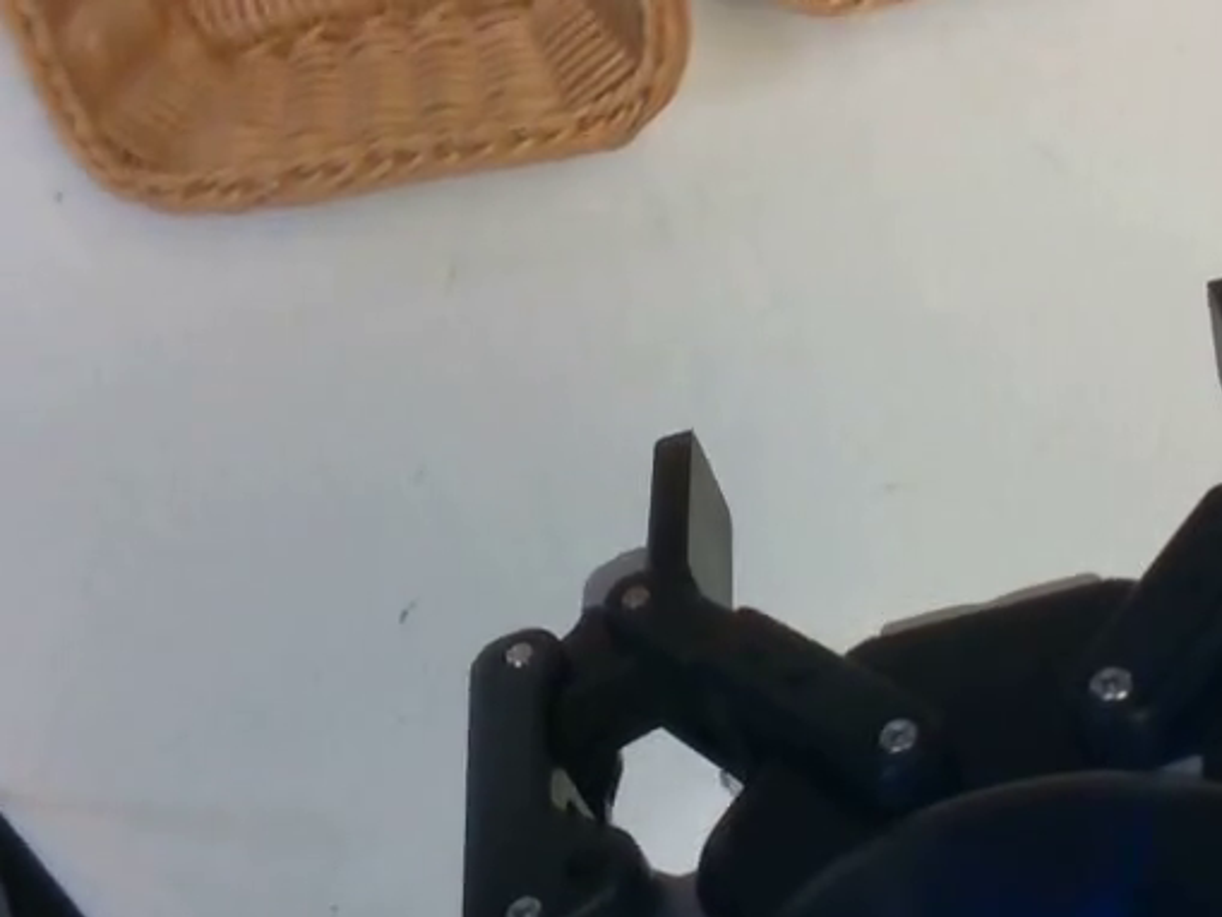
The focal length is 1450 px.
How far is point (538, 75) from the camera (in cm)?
47.2
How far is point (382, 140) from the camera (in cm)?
46.3
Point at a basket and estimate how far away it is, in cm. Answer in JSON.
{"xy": [363, 82], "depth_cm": 48.0}
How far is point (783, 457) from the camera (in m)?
0.626
